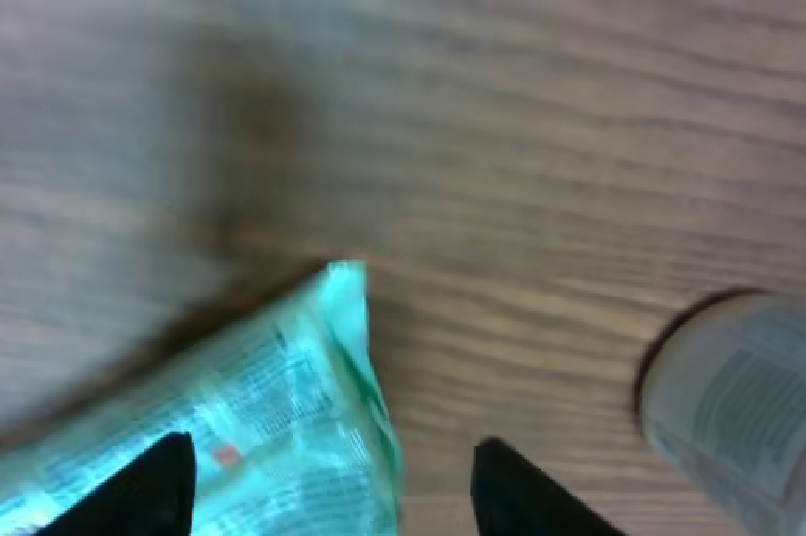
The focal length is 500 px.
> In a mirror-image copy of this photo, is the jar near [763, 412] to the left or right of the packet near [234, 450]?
left
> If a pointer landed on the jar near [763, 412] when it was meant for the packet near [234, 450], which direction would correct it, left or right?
left
